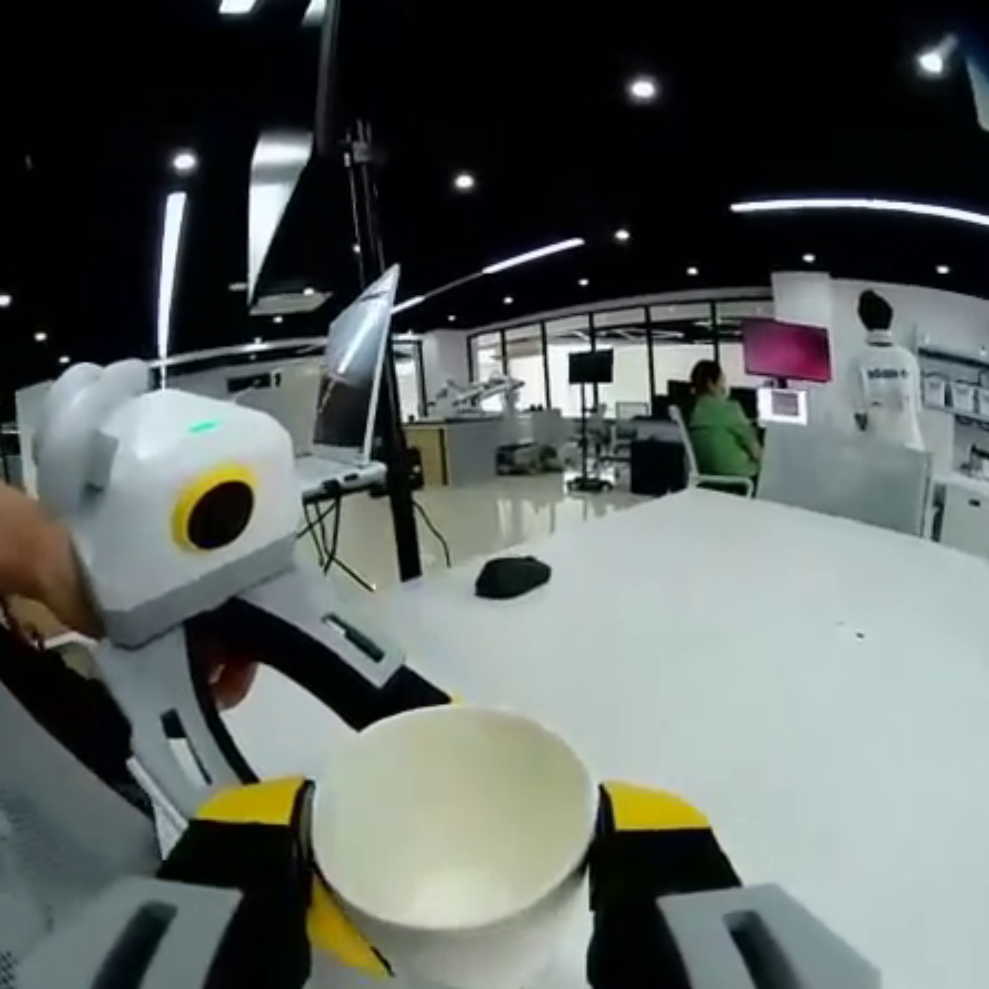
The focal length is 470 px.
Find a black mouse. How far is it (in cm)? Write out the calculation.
Location: (507, 576)
Endpoints: (478, 577), (550, 577)
Size in the image = 550 - 478 = 72 px
Physical size ≈ 9.0 cm
Distance = focal length * physical size / size in the image = 470 * 9.0 / 72 = 58.8 cm
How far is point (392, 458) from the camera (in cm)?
67.9
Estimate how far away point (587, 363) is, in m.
3.862
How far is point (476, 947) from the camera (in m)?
0.074
